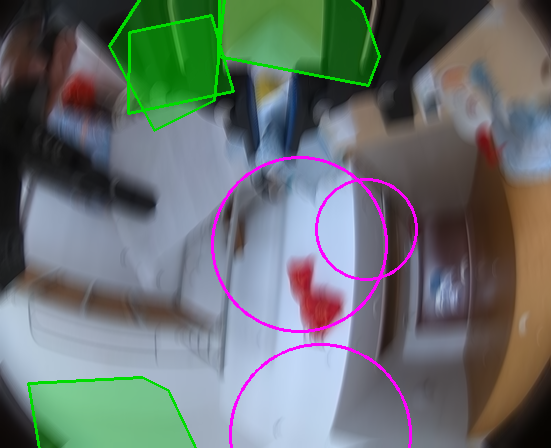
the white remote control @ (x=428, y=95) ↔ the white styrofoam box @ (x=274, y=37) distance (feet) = 1
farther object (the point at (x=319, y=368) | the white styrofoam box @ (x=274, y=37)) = point at (x=319, y=368)
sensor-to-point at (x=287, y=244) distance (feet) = 7
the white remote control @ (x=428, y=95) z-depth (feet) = 1
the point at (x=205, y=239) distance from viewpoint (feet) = 8
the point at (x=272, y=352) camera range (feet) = 6
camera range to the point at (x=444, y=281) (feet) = 9
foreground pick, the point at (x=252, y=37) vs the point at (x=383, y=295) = point at (x=252, y=37)
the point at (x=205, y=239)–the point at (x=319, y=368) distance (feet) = 6
